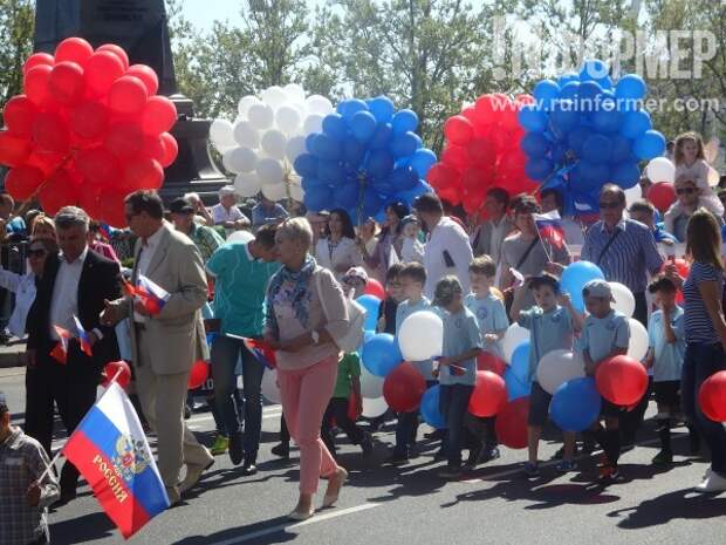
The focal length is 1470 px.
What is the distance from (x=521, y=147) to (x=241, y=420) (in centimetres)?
431

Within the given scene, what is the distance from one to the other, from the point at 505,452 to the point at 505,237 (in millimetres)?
2665

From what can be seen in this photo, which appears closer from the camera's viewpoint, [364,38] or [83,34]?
[83,34]

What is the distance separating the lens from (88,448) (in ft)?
23.1

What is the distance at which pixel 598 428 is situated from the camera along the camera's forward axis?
9.72m

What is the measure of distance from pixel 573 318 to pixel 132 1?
1340 centimetres

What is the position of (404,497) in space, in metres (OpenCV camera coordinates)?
(0.26, 1.43, 9.30)

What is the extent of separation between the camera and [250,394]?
1048 centimetres

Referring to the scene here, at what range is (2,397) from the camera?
22.7 feet

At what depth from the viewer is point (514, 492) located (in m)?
9.30

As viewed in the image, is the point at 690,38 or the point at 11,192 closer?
the point at 11,192

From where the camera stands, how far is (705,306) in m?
8.98

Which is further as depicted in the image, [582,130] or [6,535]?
[582,130]

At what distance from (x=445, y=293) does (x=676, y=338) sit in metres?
1.82

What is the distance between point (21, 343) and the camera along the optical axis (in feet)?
63.0

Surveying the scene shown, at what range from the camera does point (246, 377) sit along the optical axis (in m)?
10.5

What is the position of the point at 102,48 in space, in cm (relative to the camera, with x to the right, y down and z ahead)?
(-224, -193, 1262)

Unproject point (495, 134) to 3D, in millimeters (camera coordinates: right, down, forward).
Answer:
(1381, -1436, 15227)

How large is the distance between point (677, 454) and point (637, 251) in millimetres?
1846

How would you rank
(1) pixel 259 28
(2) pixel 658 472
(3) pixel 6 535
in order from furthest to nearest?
(1) pixel 259 28, (2) pixel 658 472, (3) pixel 6 535

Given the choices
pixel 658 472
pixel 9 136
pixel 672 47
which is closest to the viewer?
pixel 658 472

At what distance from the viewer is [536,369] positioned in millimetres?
10070

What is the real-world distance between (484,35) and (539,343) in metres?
32.8
